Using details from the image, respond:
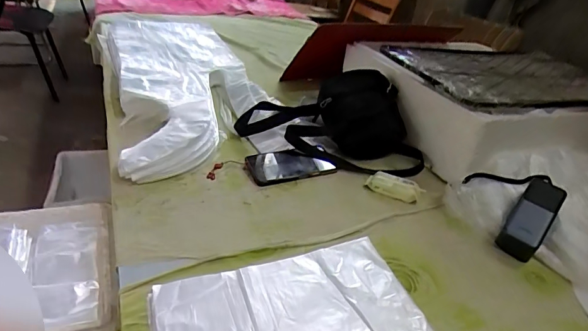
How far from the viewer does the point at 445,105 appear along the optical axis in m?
0.722

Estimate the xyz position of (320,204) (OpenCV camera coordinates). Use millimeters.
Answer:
(44, 66, 685)

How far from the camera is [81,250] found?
24.15 inches

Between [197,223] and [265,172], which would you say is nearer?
[197,223]

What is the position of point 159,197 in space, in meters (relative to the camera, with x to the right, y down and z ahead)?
(-0.218, 0.052, 0.652)

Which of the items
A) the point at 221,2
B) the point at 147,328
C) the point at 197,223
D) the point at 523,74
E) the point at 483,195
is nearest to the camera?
the point at 147,328

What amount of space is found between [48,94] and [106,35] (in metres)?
1.300

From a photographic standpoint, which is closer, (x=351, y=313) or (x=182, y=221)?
(x=351, y=313)

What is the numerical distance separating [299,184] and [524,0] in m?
1.812

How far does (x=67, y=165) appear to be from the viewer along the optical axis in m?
1.524

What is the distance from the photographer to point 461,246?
619mm

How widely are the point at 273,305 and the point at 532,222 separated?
40.6cm

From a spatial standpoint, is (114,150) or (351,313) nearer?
(351,313)

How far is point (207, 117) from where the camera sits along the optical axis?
815 millimetres

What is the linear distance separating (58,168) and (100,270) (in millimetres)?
1000

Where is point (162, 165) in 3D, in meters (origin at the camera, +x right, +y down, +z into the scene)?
(-0.226, 0.001, 0.694)

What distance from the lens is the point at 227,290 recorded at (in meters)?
0.498

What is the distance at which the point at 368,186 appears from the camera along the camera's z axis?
724mm

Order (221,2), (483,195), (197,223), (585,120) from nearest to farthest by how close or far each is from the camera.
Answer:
1. (197,223)
2. (483,195)
3. (585,120)
4. (221,2)

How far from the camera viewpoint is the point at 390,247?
600mm

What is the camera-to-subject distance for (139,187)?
2.193 feet

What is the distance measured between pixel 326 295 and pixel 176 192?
0.313 meters

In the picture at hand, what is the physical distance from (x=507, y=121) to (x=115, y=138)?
2.443 feet
